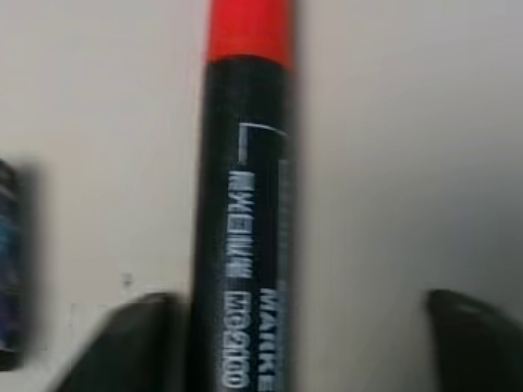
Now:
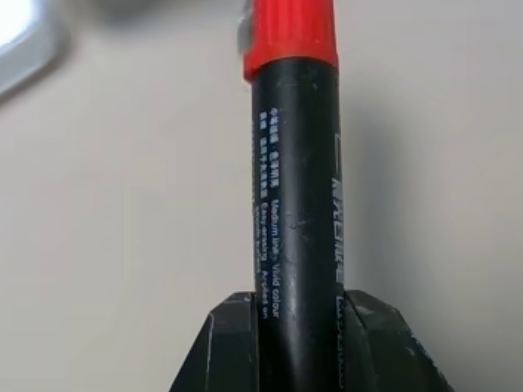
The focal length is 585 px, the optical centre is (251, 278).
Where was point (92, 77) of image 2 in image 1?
out of view
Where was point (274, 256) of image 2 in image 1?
moved
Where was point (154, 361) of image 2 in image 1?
out of view
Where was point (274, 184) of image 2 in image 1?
moved
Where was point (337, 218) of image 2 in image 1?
moved
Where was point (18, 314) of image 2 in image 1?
out of view
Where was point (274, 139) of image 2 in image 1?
moved
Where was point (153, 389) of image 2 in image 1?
out of view
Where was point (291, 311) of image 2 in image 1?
moved
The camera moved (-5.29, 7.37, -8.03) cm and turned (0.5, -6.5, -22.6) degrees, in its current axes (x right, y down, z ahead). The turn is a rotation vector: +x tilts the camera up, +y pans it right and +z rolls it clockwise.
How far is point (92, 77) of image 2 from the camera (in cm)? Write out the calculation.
Match in image 1: out of view, so can't triangulate
Depth by eye: about 20.6 cm
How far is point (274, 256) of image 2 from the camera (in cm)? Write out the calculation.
Match in image 1: it moved, so can't triangulate
Depth by eye: about 11.0 cm
